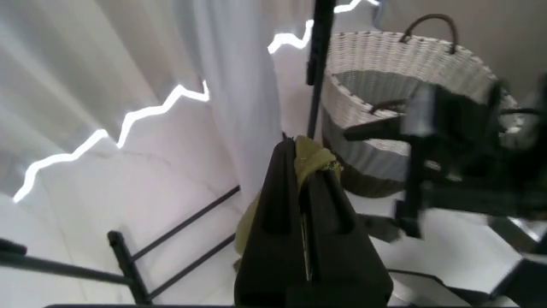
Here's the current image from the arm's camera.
the spot at (161, 175) camera range: 110.1 cm
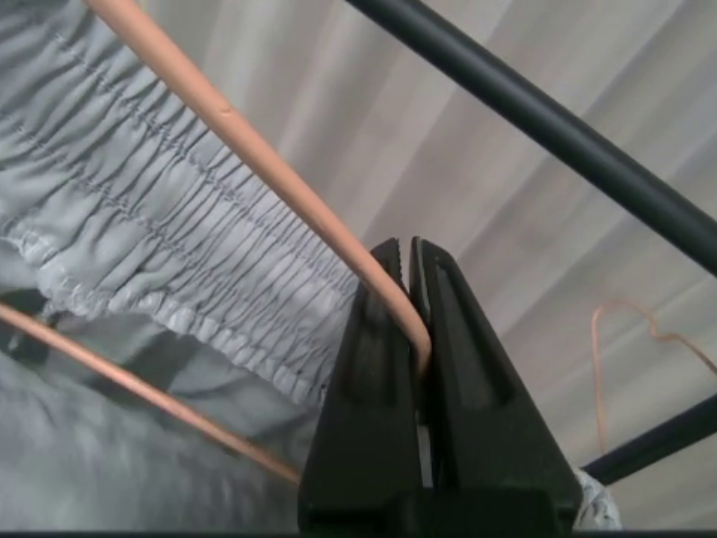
the spot at (604, 314) camera range: 100.6 cm
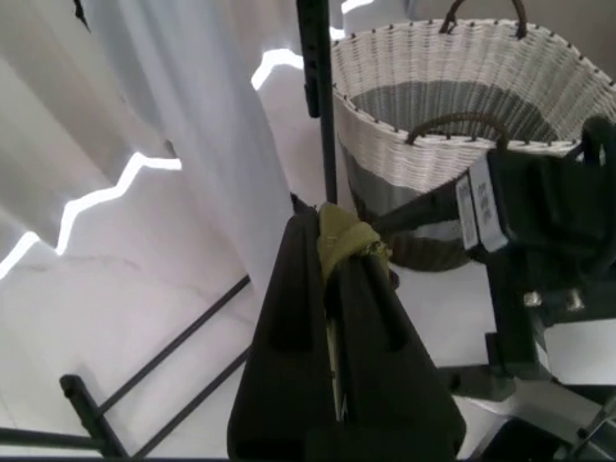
the spot at (148, 390) camera range: 95.3 cm
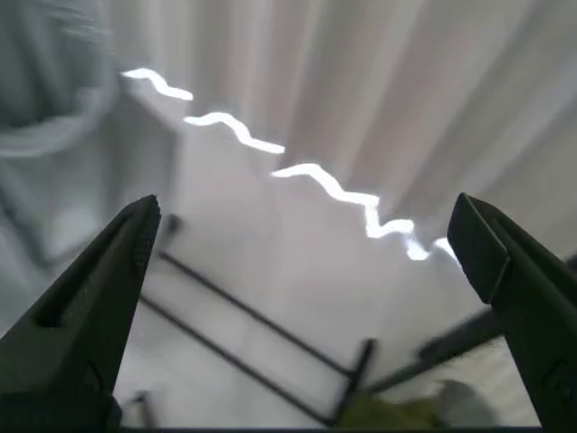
the spot at (310, 288) camera range: 122.6 cm
